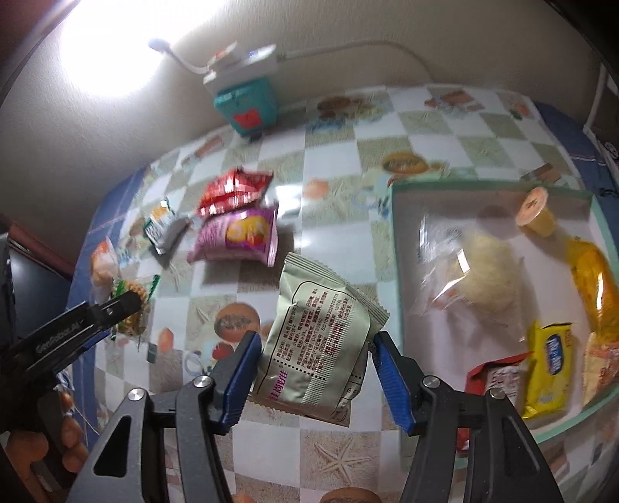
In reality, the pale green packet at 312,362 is 4.7 cm wide.
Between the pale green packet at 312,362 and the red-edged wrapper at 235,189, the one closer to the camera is the pale green packet.
